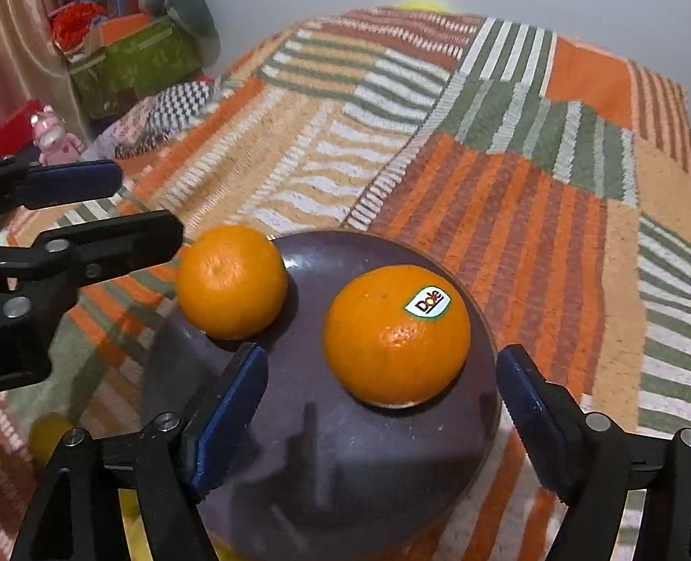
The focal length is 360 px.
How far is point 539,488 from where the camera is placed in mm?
132

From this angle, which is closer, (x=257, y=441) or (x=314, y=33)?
(x=257, y=441)

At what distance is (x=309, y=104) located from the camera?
32.6 centimetres

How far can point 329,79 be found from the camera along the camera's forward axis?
33.0cm

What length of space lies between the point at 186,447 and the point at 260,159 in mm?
285

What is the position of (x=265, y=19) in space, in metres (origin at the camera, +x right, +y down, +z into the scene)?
(-0.335, -0.986, 1.072)

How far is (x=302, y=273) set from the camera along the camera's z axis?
0.715ft

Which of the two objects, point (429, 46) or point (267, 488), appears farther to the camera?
point (429, 46)

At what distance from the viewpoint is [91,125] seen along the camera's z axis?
3.934ft

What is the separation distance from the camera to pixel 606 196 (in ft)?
0.78

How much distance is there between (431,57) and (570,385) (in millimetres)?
358

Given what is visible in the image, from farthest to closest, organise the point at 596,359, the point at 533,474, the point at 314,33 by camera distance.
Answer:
the point at 314,33, the point at 596,359, the point at 533,474

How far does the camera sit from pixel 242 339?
0.665 ft

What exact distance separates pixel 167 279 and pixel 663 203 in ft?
1.43

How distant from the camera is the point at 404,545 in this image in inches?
4.95

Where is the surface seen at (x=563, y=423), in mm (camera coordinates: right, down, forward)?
(49, 34, 66)

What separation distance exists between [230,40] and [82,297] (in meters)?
1.41

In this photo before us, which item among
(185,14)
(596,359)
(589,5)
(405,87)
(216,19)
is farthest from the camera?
(216,19)

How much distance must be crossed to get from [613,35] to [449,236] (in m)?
1.10

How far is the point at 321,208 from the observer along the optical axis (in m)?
0.26

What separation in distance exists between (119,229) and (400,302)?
0.11 metres

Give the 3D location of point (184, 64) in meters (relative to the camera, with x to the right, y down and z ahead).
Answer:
(-0.715, -0.902, 1.207)

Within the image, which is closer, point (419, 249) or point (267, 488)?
point (267, 488)
